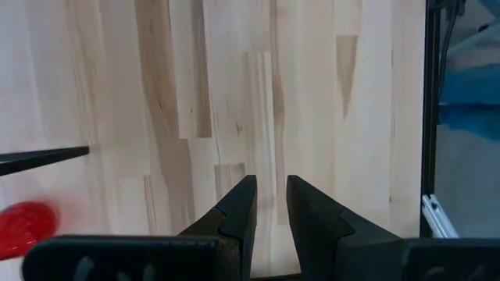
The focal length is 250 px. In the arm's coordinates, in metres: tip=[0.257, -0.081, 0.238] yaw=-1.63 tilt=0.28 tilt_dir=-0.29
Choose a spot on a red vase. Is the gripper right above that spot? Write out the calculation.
Red vase: pixel (30, 218)
Where the gripper would land: (247, 143)
Offset right in the image ≈ -0.283 m
Offset up in the image ≈ -0.092 m
Image right, in the arm's axes = (cos(yaw), sin(yaw)) = (cos(-1.63), sin(-1.63)) = (-0.059, -0.998)
Image up, in the arm's axes = (-sin(yaw), cos(yaw)) = (0.998, -0.059)
Move = offset right · image right + offset up · image up = -0.283 · (-0.059, -0.998) + (-0.092) · (0.998, -0.059) = (-0.075, 0.288) m
Goal = tip + move = (0.257, -0.081) + (-0.075, 0.288) = (0.182, 0.207) m
Distance to move = √((-0.075)² + 0.288²) = 0.298 m
Lined up (within 0.02 m)? 0.298 ≥ 0.02, so no
